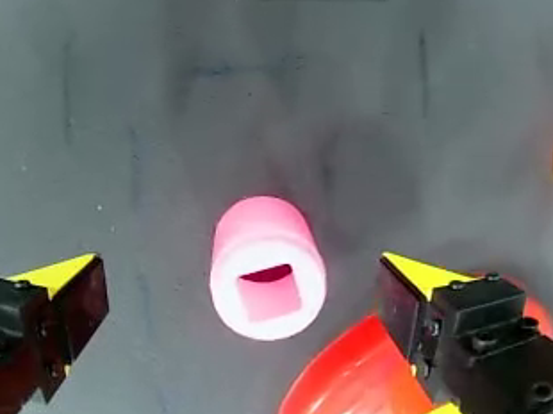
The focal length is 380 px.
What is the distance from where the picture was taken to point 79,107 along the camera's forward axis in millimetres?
142

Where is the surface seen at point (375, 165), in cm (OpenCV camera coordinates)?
(4.2, -1.7, 15.5)

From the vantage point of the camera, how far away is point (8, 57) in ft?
0.44

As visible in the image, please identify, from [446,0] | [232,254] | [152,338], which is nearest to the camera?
[232,254]

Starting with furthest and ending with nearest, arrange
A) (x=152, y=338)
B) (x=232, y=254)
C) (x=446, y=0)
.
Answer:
(x=152, y=338), (x=446, y=0), (x=232, y=254)

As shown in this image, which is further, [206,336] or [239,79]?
[206,336]

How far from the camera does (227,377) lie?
0.574ft

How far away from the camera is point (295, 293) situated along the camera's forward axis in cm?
11.3

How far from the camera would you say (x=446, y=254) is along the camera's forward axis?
0.17 m

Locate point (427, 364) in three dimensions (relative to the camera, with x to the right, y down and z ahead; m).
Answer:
(0.037, 0.040, 0.082)

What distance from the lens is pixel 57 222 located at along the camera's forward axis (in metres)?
0.15

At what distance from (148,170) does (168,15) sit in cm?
6.6

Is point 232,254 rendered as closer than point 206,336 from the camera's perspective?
Yes

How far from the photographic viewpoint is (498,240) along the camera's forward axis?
168mm

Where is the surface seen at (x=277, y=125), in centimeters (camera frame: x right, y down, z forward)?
(0.0, -3.2, 14.9)

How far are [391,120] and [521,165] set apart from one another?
0.08 meters

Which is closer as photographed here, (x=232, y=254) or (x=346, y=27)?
(x=232, y=254)

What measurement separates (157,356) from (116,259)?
0.05 metres

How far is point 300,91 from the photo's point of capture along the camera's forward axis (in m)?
0.15

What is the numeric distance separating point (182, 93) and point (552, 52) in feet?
0.62

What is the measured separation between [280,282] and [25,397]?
80 mm

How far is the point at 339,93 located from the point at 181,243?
91 millimetres

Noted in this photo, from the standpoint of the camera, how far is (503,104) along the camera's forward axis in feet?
0.50
